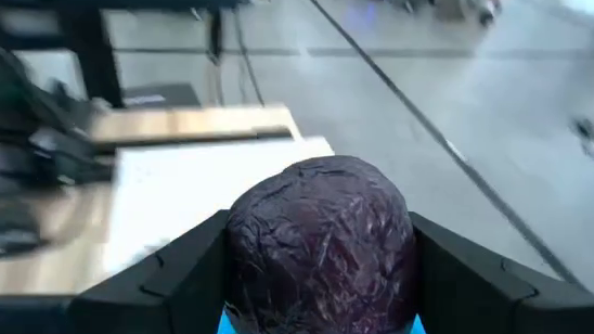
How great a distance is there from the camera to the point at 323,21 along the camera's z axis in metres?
3.639

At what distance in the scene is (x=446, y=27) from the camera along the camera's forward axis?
3918 mm

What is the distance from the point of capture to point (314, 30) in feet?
11.133

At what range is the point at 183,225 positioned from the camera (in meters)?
0.284

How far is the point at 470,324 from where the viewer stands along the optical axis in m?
0.071

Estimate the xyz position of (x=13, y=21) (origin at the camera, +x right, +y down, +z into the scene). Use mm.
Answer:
(-563, -289, 672)

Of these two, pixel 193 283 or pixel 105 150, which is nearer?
pixel 193 283

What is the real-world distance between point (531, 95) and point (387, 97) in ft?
4.143

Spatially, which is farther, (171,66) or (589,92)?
(589,92)

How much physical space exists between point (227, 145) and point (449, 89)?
2.786 metres

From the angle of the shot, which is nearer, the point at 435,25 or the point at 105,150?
the point at 105,150

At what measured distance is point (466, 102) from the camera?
2.667 meters

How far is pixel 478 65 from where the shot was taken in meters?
3.226

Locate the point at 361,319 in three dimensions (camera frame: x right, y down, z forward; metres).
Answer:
(0.015, 0.035, 0.082)

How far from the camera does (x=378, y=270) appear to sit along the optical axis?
83 mm

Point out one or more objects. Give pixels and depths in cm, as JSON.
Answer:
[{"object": "dark purple fruit", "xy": [318, 239], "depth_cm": 8.1}]

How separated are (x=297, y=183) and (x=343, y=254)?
0.022 meters

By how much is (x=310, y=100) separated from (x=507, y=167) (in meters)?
1.269
